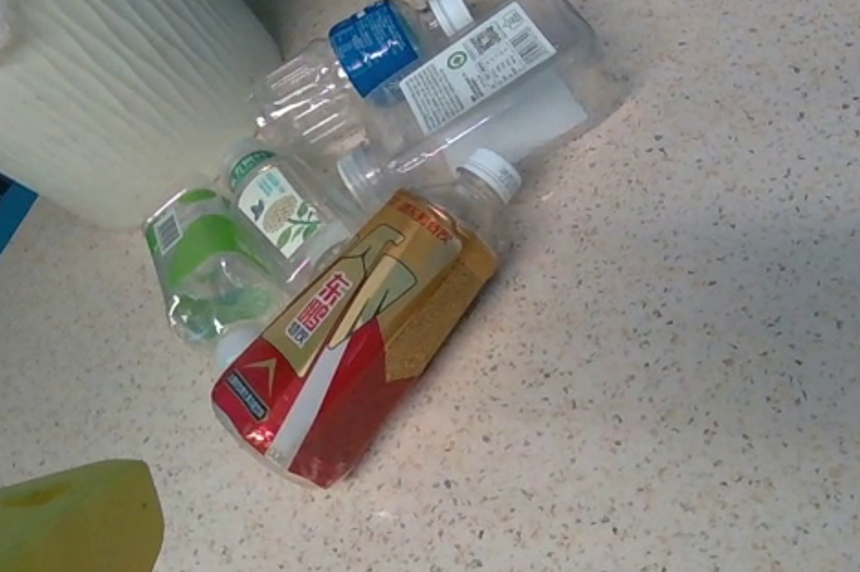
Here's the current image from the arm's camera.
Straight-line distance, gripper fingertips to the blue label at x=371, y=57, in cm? Approx. 40.0 cm.
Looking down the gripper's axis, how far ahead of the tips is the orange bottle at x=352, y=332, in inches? Approx. 7.8 in.
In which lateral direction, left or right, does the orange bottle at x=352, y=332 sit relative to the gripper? Left.
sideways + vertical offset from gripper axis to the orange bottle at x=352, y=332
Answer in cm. Left by 6.9 cm, then down by 11.1 cm.
